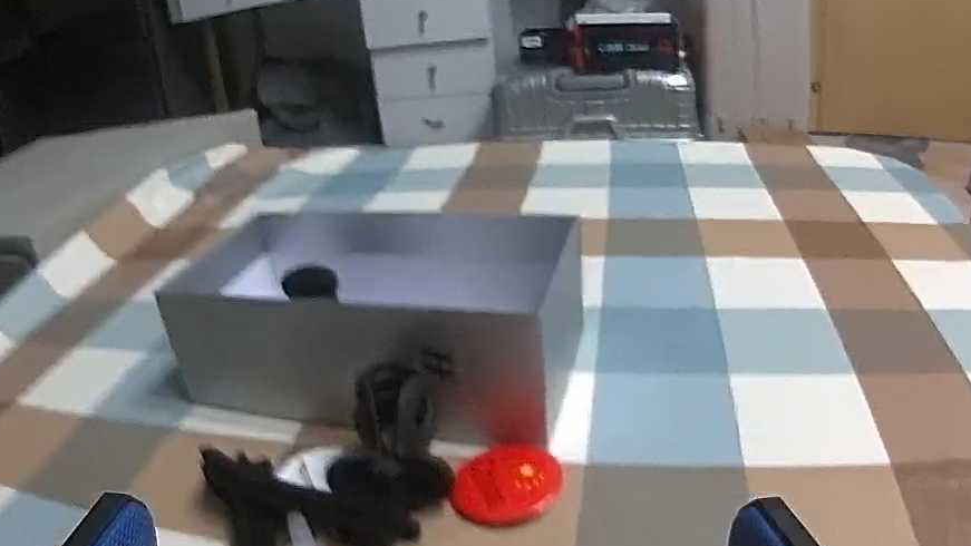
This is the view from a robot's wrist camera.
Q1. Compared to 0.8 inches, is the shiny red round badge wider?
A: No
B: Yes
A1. B: Yes

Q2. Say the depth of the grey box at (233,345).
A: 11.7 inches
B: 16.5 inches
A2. A: 11.7 inches

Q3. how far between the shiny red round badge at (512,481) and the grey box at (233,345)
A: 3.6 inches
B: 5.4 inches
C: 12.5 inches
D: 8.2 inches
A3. B: 5.4 inches

